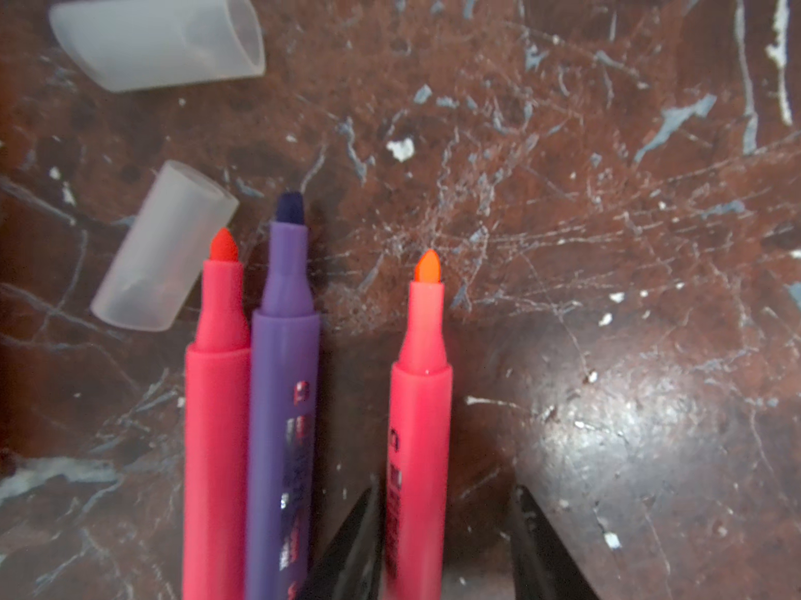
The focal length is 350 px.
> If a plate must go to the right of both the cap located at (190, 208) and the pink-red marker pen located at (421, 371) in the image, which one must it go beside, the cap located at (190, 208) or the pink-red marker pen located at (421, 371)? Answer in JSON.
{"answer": "the pink-red marker pen"}
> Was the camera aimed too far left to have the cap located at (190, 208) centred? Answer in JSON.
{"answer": "no"}
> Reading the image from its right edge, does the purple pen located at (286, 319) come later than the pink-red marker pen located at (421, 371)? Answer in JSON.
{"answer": "yes"}
